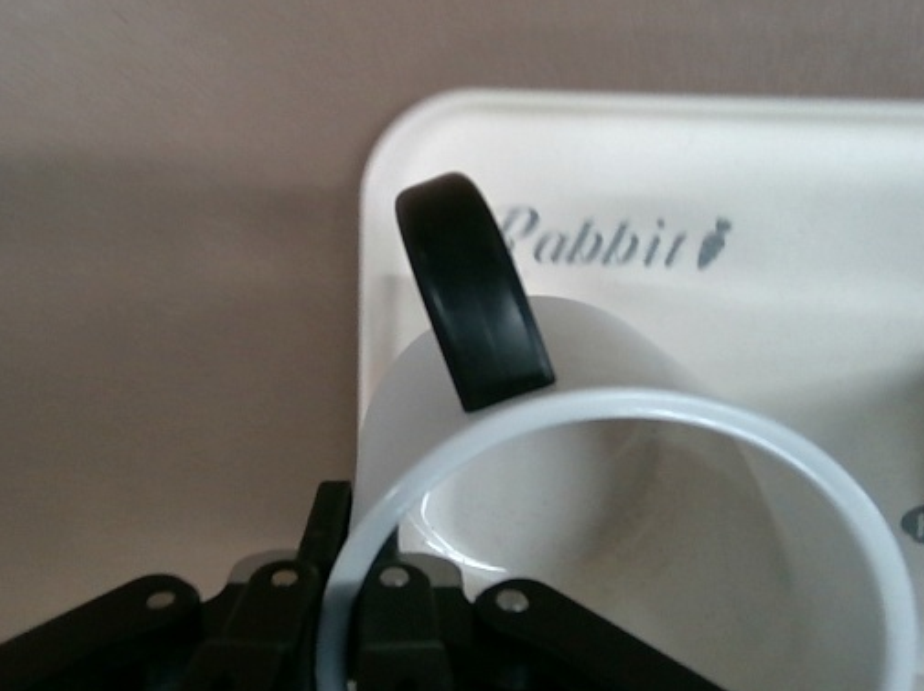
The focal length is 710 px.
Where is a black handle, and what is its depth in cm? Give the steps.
Position in the image: (471, 295)
Edges: (432, 180), (510, 397)
Apparent size = sqrt((510 - 432)^2 + (397 - 180)^2) = 231 px
Real size: about 3.5 cm
Distance from the camera = focal length * real size / apparent size = 710 * 3.5 / 231 = 10.8 cm
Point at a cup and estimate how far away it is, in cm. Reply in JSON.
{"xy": [613, 467], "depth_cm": 18.3}
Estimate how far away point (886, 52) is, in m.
0.213
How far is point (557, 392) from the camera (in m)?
0.106
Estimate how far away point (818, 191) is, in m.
0.221
